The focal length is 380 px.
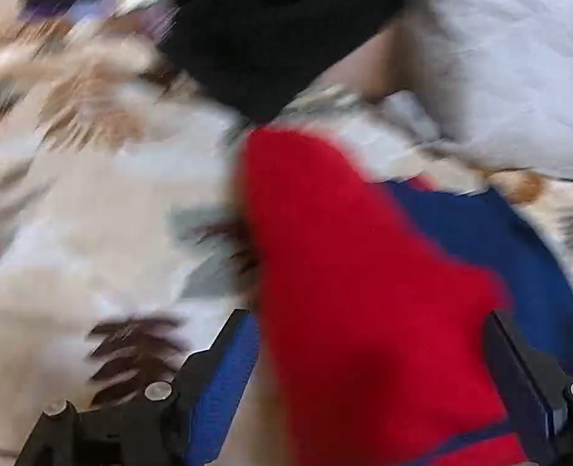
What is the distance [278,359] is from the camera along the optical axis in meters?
0.203

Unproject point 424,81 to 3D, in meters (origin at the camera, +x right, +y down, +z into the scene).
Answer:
(0.166, -0.189, 0.423)

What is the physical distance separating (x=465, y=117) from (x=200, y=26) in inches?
13.51

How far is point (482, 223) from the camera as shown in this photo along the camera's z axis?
30.9cm

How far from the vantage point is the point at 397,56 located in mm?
476

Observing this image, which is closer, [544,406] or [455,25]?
[544,406]

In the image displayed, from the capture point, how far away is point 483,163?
0.404 meters

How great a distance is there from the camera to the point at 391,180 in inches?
13.57

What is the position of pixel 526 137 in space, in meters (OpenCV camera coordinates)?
(0.292, -0.118, 0.388)

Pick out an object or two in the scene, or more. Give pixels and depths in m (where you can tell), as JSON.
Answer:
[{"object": "grey quilted pillow", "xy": [530, 68], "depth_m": 0.388}, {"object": "leaf-patterned fleece blanket", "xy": [28, 223]}]

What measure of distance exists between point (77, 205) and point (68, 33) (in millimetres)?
322

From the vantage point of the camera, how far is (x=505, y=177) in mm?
407

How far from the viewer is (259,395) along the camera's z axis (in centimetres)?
19.7

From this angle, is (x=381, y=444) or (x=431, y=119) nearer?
(x=381, y=444)

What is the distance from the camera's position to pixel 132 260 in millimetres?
242

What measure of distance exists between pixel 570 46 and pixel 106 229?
63.8cm

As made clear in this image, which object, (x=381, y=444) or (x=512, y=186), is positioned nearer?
(x=381, y=444)

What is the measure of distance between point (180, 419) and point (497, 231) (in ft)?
1.040
